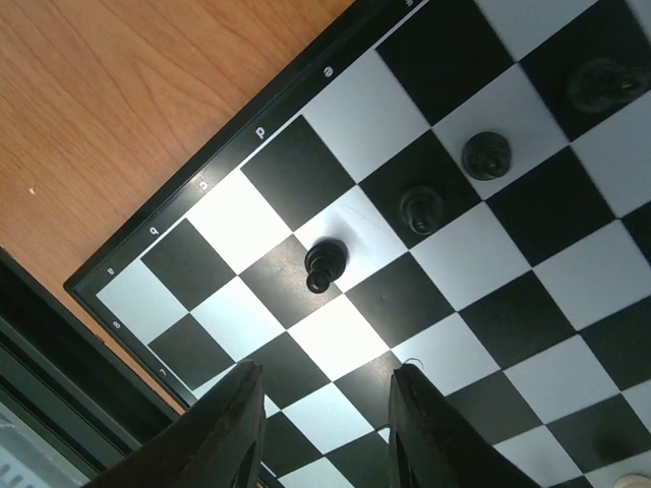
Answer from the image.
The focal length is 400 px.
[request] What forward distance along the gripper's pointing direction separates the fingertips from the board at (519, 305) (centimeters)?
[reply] About 5.4 centimeters, forward only.
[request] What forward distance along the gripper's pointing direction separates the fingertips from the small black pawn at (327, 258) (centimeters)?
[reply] About 5.8 centimeters, forward only.
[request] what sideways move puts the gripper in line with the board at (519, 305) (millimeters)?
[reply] Close to 71 millimeters to the right.
